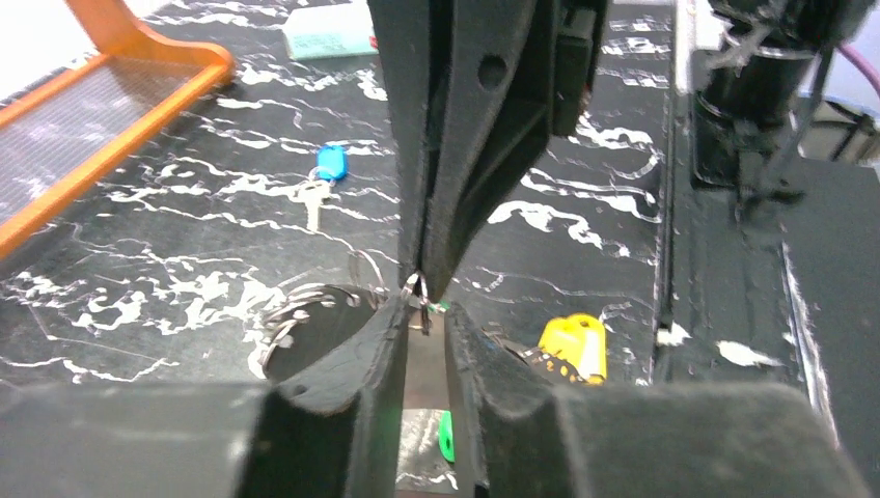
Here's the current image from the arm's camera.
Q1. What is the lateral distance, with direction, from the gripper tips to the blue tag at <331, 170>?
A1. For the blue tag at <331, 170>: 7.8 cm left.

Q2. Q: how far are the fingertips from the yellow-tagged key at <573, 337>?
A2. The fingertips are 11.9 cm from the yellow-tagged key at <573, 337>.

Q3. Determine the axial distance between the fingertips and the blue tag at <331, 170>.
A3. That'd be 19.8 cm.

